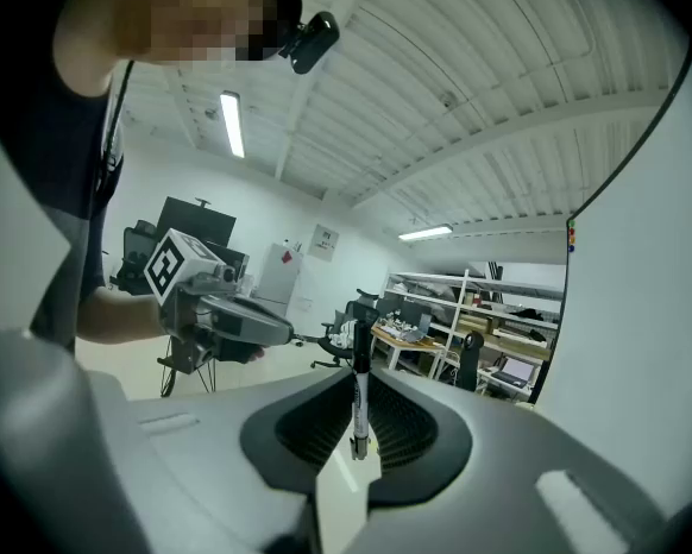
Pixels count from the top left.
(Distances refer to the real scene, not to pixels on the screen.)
> How long would a straight line from the spot at pixel column 377, row 151 to the spot at pixel column 400, row 239 be?
2.3 m
> The spot at pixel column 510, row 293 — depth?
2.0 m
> Say which is nearer to the lens: the spot at pixel column 400, row 239 or the spot at pixel column 445, row 345.
The spot at pixel column 445, row 345
